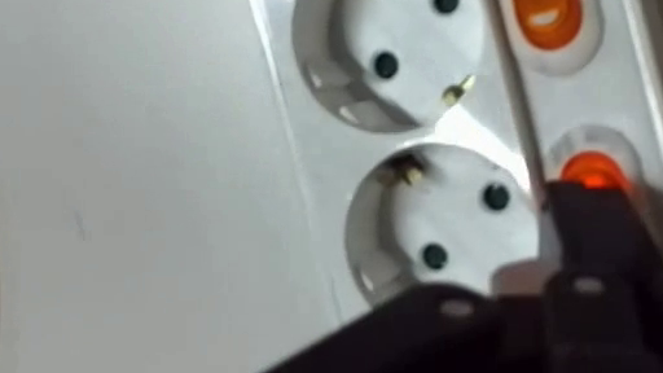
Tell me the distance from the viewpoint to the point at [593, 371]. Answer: about 0.100 m
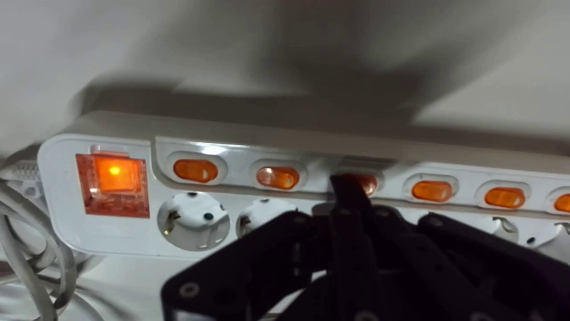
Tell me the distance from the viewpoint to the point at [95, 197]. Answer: about 0.172 m
